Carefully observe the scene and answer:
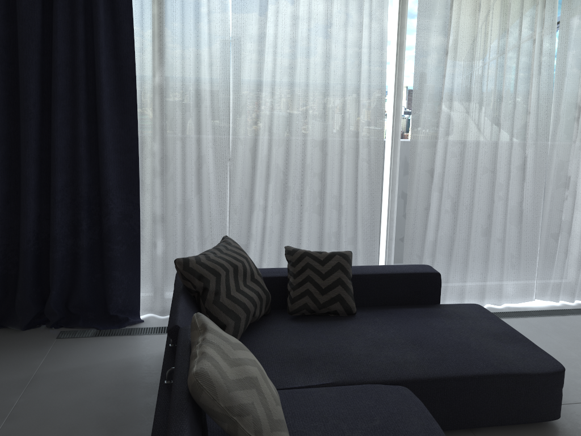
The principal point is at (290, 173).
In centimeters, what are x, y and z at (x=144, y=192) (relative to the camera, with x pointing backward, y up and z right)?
(-339, -13, -98)

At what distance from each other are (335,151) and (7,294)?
94.7 inches

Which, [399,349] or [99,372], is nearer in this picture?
[399,349]

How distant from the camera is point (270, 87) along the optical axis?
3.45 metres

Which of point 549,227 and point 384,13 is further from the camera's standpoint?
point 549,227

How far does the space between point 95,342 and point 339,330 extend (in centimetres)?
158

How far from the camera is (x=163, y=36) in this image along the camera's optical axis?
3.24 meters

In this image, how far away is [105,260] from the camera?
10.9 feet

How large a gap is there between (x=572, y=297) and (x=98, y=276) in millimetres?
3611

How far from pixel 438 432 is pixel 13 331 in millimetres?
2723

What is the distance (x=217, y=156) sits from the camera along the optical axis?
11.3 ft

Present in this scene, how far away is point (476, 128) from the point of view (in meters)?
3.69

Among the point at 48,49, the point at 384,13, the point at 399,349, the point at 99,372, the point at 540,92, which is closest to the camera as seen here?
the point at 399,349

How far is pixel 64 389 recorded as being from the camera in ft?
8.56

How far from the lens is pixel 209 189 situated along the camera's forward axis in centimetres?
349

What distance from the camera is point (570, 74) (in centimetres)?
379

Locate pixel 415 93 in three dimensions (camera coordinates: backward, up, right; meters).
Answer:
(-3.57, 0.57, 0.89)

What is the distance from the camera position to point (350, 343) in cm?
247

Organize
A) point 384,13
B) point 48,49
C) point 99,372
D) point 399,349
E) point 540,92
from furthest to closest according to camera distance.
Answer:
point 540,92 > point 384,13 > point 48,49 > point 99,372 > point 399,349

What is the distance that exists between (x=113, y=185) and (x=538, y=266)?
127 inches

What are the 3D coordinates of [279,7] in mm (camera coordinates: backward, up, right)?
(-3387, 1119, -75)

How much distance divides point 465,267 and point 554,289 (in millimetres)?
824

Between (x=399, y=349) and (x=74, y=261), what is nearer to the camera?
(x=399, y=349)
